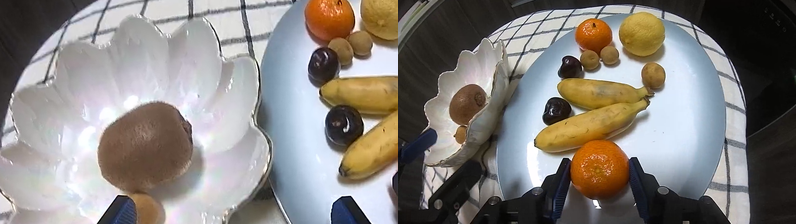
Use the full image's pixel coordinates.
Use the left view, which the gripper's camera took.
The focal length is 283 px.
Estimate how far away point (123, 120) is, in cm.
16.5
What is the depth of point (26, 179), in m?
0.161
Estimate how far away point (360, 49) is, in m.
0.228
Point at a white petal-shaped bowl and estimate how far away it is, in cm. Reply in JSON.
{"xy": [53, 142], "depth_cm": 19.4}
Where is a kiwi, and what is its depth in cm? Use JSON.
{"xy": [145, 149], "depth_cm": 15.6}
